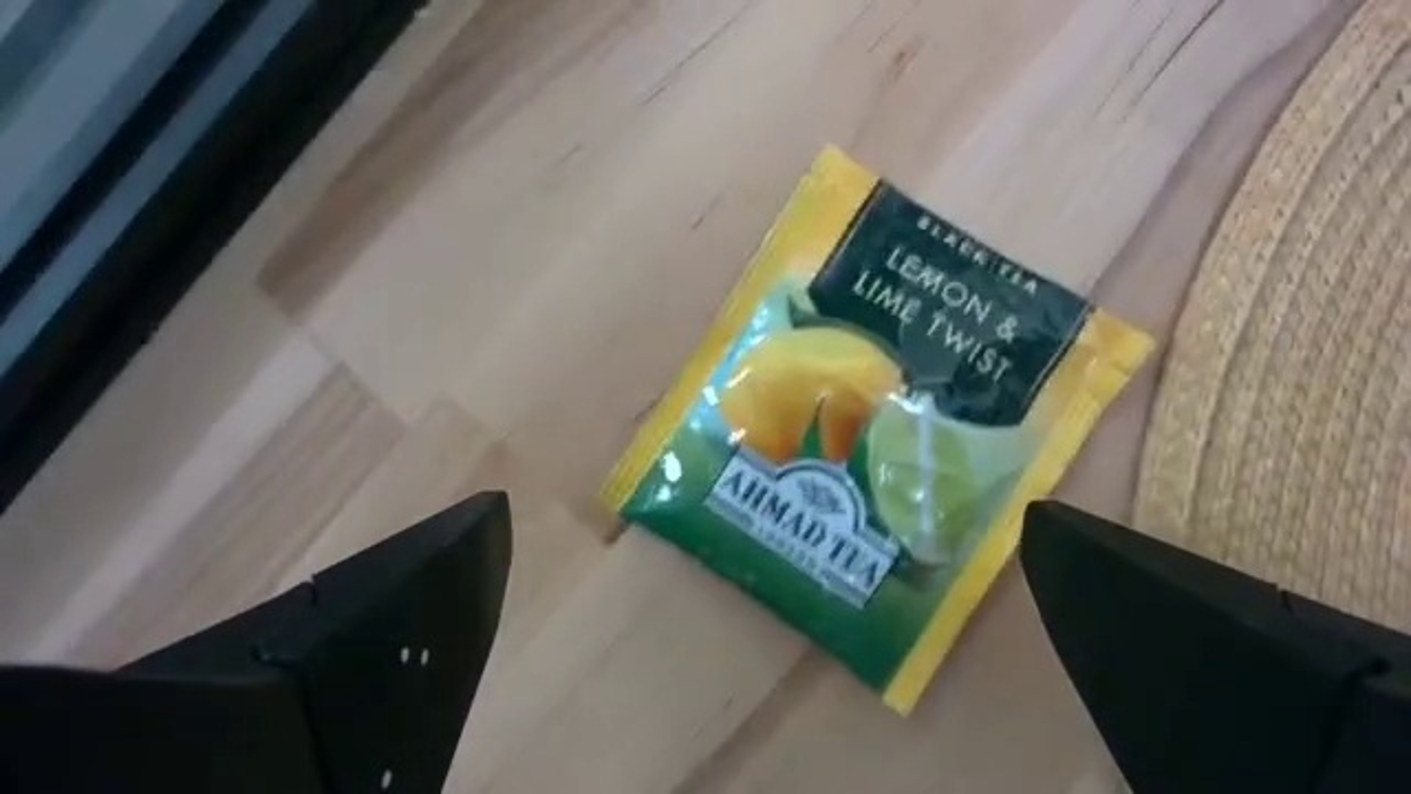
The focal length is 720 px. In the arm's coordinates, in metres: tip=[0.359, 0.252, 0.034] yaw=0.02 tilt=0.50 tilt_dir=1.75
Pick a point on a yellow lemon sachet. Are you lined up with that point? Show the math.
Yellow lemon sachet: pixel (869, 420)
Spot straight below the gripper: (777, 525)
Gap right in the image ≈ 0.015 m
Gap up in the image ≈ 0.018 m
Image right, in the arm's axes = (cos(yaw), sin(yaw)) = (cos(0.02), sin(0.02)) = (1.000, 0.020)
Image up, in the arm's axes = (-sin(yaw), cos(yaw)) = (-0.020, 1.000)
Move = gap right × image right + gap up × image up = 0.015 × (1.000, 0.020) + 0.018 × (-0.020, 1.000) = (0.015, 0.018) m
Goal = tip + move = (0.359, 0.252) + (0.015, 0.018) = (0.374, 0.270) m
Length of the move = √(0.015² + 0.018²) = 0.023 m
Lined up (within 0.02 m)? 0.023 ≥ 0.02, so no
